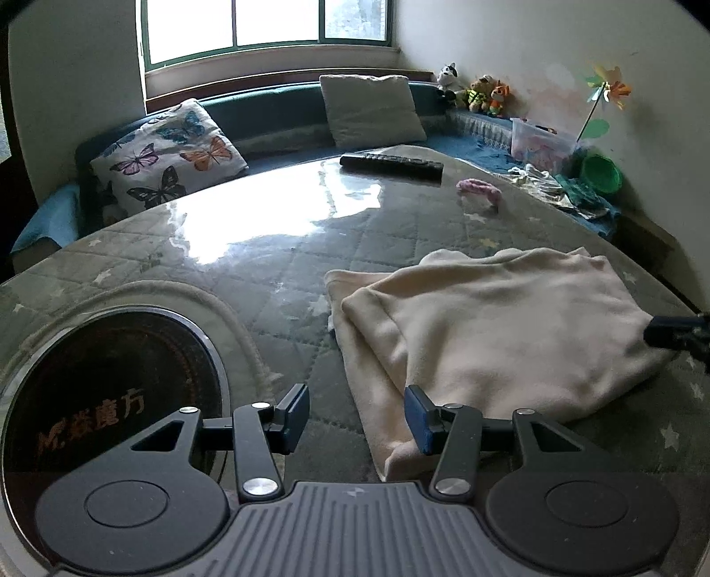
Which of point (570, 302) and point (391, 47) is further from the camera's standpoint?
point (391, 47)

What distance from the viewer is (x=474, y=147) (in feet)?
5.652

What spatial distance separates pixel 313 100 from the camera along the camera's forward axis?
1.580 m

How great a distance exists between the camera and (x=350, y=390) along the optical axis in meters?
0.202

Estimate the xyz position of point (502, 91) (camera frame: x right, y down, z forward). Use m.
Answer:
(0.935, -1.432, 1.634)

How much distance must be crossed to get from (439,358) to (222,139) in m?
1.535

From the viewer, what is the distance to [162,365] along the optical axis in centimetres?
21.5

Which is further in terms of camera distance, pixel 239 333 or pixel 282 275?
pixel 282 275

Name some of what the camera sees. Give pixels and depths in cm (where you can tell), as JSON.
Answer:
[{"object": "cream fleece garment", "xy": [502, 329], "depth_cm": 21.3}, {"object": "remote control", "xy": [391, 164], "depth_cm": 48.0}, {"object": "round black cooktop", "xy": [111, 391], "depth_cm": 19.4}, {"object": "pink hair tie", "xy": [479, 189]}, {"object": "plastic box", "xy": [539, 140], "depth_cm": 139.5}]

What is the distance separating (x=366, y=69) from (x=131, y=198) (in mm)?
2042

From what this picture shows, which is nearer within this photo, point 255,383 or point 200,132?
point 255,383

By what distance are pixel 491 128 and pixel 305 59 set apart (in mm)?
1494

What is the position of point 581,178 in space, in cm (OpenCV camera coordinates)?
(116.7, -70.1, 132.8)

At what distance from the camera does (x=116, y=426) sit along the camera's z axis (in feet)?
0.570

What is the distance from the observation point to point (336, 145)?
5.687ft

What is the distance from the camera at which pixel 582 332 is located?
206mm

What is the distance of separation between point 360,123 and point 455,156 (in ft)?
1.867

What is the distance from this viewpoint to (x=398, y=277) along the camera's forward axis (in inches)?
9.55
